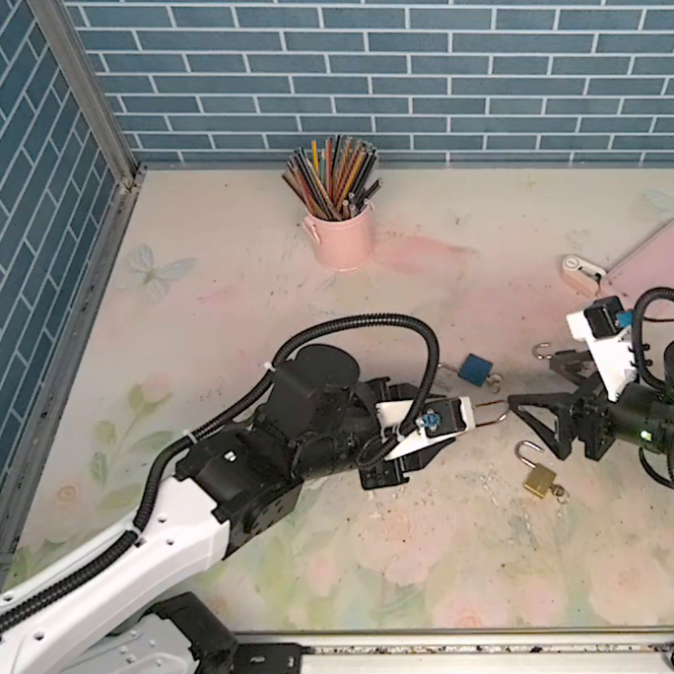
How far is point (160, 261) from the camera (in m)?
1.106
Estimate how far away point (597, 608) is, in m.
0.805
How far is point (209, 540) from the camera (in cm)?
53.2
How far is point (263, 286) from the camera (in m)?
1.081
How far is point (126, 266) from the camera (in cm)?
110.6
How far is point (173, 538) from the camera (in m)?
0.516
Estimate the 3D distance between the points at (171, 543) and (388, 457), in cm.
22.1
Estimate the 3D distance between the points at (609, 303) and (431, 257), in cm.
47.5
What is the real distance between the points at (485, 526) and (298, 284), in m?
0.441
